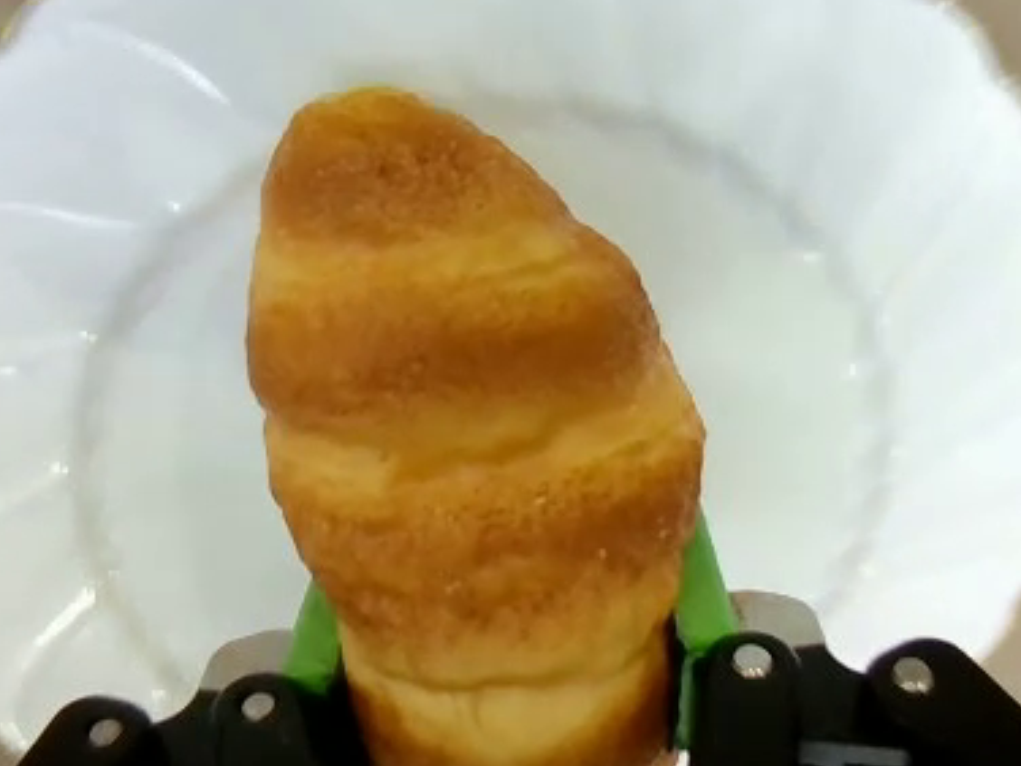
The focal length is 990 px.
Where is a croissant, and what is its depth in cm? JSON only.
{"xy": [484, 435], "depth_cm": 10.8}
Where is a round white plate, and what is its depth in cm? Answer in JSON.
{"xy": [799, 137], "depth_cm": 12.7}
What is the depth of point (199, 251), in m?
0.132
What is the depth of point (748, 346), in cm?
14.2
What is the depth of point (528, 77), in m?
0.124
